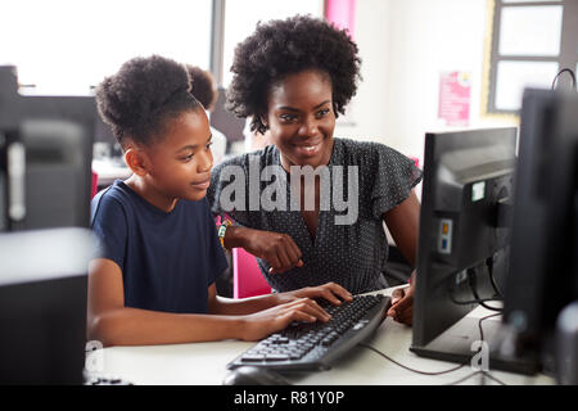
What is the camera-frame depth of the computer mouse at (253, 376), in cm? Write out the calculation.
Edges: (222, 382), (291, 382)
Actual size across the view ≈ 9.2 cm
Size in the image = 291 - 222 = 69 px
Focal length ≈ 680 px
Distance = focal length * actual size / size in the image = 680 * 9.2 / 69 = 90.7 cm
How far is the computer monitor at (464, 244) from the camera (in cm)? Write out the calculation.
Edges: (471, 129), (456, 362)
Actual size across the view ≈ 37.5 cm
Size in the image = sqrt((471 - 456)^2 + (362 - 129)^2) = 233 px
Distance = focal length * actual size / size in the image = 680 * 37.5 / 233 = 109.4 cm
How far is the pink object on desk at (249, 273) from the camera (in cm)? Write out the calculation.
Edges: (240, 248), (240, 298)
Actual size across the view ≈ 12.9 cm
Size in the image = 298 - 248 = 50 px
Distance = focal length * actual size / size in the image = 680 * 12.9 / 50 = 175.4 cm
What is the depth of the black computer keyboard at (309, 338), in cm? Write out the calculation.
Edges: (232, 370), (383, 294)
Actual size across the view ≈ 26.5 cm
Size in the image = sqrt((383 - 232)^2 + (370 - 294)^2) = 169 px
Distance = focal length * actual size / size in the image = 680 * 26.5 / 169 = 106.6 cm
